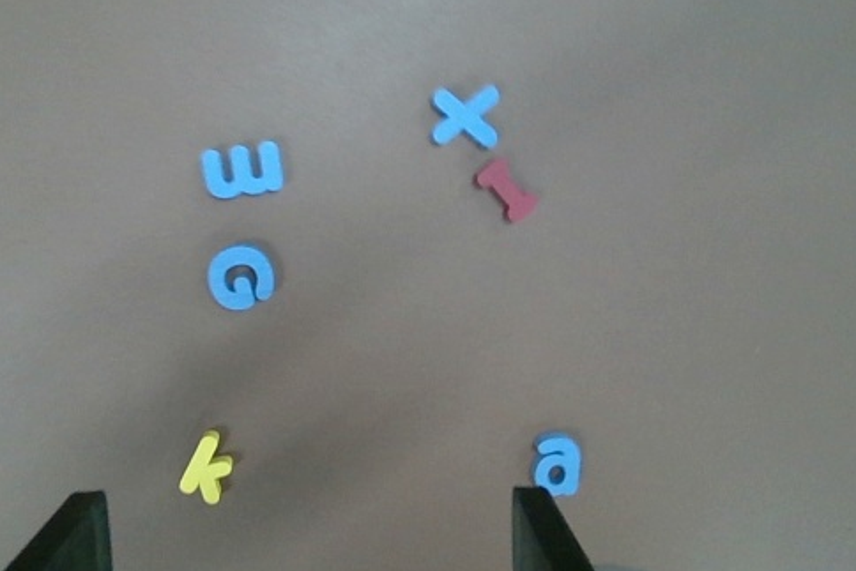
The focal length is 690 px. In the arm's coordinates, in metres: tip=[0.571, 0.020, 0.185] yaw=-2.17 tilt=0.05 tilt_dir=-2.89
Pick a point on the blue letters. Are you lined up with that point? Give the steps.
Blue letters: pixel (244, 170)
Spot straight below the gripper: (318, 313)
Error right in the image ≈ -0.033 m
Error up in the image ≈ 0.073 m
Image right, in the arm's axes = (cos(yaw), sin(yaw)) = (cos(-2.17), sin(-2.17)) = (-0.564, -0.826)
Image up, in the arm's axes = (-sin(yaw), cos(yaw)) = (0.826, -0.564)
Move = error right * image right + error up * image up = -0.033 * (-0.564, -0.826) + 0.073 * (0.826, -0.564) = (0.079, -0.014) m
New position = tip + move = (0.571, 0.020) + (0.079, -0.014) = (0.650, 0.006) m
Length of the move = sqrt(0.079^2 + (-0.014)^2) = 0.080 m
Lined up (within 0.02 m)? 0.080 >= 0.02, so no
